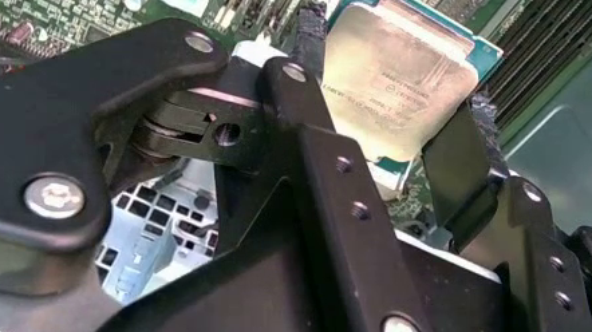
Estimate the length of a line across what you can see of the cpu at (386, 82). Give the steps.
Actual size ≈ 4.1 cm
Edge pixels: (325, 44), (446, 121)
Apparent size = √((446 - 325)² + (121 - 44)²) = 143 px
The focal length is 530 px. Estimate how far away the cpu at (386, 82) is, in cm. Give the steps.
Depth = focal length · actual size / apparent size = 530 · 4.1 / 143 = 15.2 cm
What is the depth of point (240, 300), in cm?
6.5
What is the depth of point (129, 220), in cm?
31.8
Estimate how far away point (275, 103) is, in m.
0.102
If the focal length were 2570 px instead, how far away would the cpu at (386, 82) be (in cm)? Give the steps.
Depth = focal length · actual size / apparent size = 2570 · 4.1 / 143 = 73.7 cm
